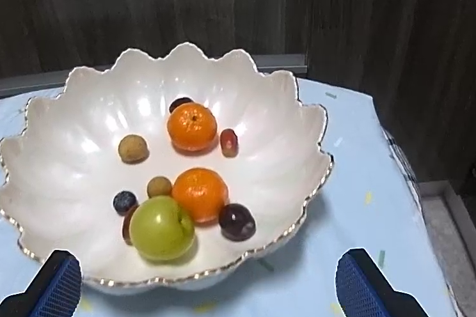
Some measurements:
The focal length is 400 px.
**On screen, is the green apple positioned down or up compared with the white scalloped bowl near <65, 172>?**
down

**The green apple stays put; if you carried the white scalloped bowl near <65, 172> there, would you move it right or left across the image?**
right

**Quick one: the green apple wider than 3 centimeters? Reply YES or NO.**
YES

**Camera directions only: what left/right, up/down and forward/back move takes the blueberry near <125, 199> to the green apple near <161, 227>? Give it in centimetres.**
right by 3.8 centimeters, down by 1.3 centimeters, back by 5.8 centimeters

